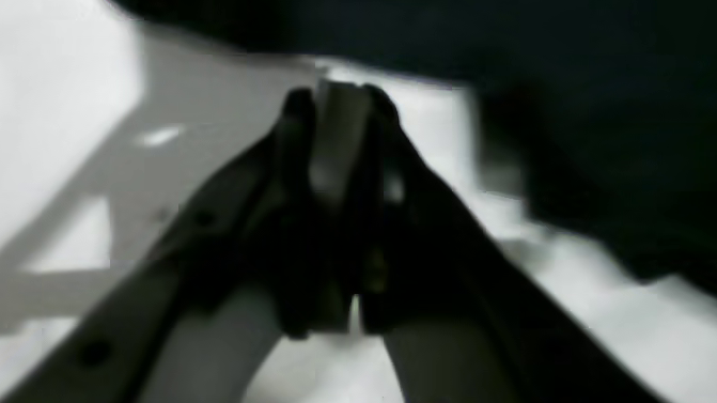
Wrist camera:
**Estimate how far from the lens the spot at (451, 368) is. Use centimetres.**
~7.7 centimeters

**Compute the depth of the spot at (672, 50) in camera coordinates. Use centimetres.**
~16.8 centimeters

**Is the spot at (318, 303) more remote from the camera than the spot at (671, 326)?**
no

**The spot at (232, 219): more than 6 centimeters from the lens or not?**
yes

